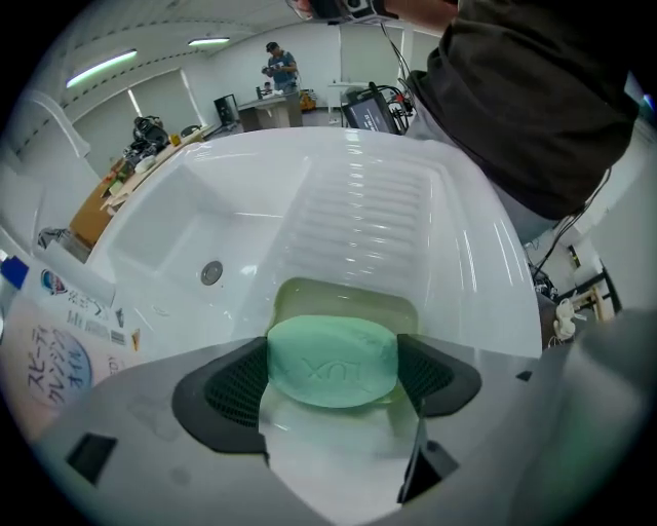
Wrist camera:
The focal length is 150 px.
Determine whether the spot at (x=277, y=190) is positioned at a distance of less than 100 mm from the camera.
no

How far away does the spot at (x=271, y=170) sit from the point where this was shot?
250 mm

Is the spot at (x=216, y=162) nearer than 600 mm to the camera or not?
yes

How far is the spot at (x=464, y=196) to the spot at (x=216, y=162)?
450 mm

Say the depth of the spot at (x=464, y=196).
150 mm

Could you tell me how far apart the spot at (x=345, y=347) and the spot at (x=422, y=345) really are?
38 mm

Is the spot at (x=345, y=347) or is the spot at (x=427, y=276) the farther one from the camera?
the spot at (x=427, y=276)

